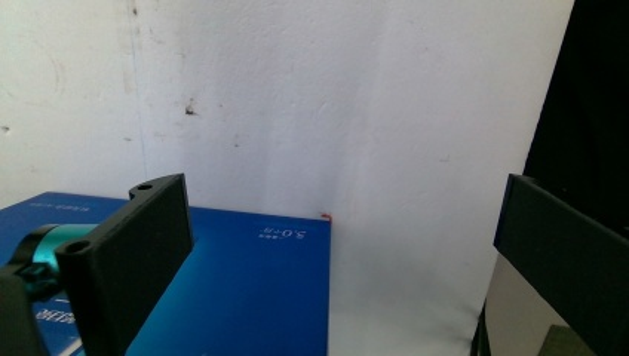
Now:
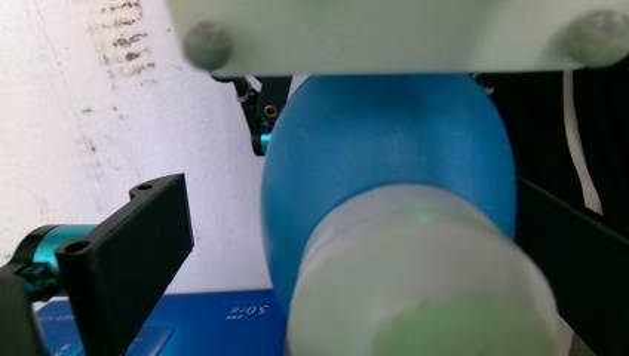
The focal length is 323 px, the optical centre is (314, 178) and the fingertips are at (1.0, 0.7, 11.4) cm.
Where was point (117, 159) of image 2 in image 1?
[162, 30]
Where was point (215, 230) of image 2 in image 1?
[259, 138]
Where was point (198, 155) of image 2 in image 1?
[259, 43]
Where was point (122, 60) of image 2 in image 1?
out of view
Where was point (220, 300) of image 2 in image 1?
[251, 219]
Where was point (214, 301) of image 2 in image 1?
[244, 220]
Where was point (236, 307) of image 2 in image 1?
[270, 228]
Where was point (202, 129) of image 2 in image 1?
[272, 12]
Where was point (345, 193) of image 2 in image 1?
out of view
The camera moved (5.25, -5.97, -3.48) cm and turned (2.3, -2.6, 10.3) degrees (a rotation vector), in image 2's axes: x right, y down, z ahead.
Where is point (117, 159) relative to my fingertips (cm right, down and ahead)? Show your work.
Same point in image 1: (162, 30)
Lens distortion: small
With the camera's turn undone = (162, 30) rotated by (-2.3, 2.6, -10.3) degrees = (160, 75)
Shift in y = 75 - 159 = -84 px
Pixels from centre = 75 - 178 = -103 px
Depth = (focal length * move down - pixels from centre * move ahead) / shift = (323 * (-5.97) - (-103) * (-3.48)) / (-84) = (-1928.31 - 358.44) / (-84) = -2286.75 / (-84) = 27.2 cm
Right of the camera = (x - centre x) * depth / focal length = (117 - 314) * 27.2 / 323 = -16.6 cm
Down from the camera = (y - centre y) * depth / focal length = (159 - 178) * 27.2 / 323 = -1.6 cm
Offset = (right, down, depth) - fingertips = (-16.6, -1.6, 27.2) - (1.0, 0.7, 11.4) = (-17.6, -2.3, 15.8) cm
Would closing now pinch that exact spot? no
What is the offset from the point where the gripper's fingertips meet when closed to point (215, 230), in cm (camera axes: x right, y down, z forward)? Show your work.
Same point in image 1: (259, 138)
Lens distortion: small
With the camera's turn undone = (259, 138) rotated by (-2.3, 2.6, -10.3) degrees = (269, 160)
Shift in y = 160 - 230 = -70 px
Pixels from centre = 160 - 178 = -18 px
Depth = (focal length * move down - pixels from centre * move ahead) / shift = (323 * (-5.97) - (-18) * (-3.48)) / (-70) = (-1928.31 - 62.64) / (-70) = -1990.95 / (-70) = 28.4 cm
Right of the camera = (x - centre x) * depth / focal length = (215 - 314) * 28.4 / 323 = -8.7 cm
Down from the camera = (y - centre y) * depth / focal length = (230 - 178) * 28.4 / 323 = 4.6 cm
Offset = (right, down, depth) - fingertips = (-8.7, 4.6, 28.4) - (1.0, 0.7, 11.4) = (-9.7, 3.9, 17.0) cm
Would closing now pinch that exact spot? no
